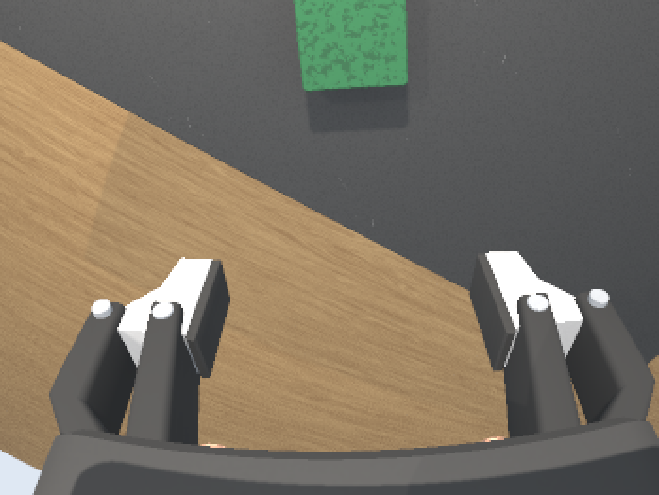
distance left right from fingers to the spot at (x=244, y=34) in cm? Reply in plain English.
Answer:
From here, 6.9 cm left.
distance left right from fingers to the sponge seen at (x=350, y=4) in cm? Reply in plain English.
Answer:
From here, 0.3 cm right.
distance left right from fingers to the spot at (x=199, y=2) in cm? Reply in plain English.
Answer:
From here, 10.0 cm left.
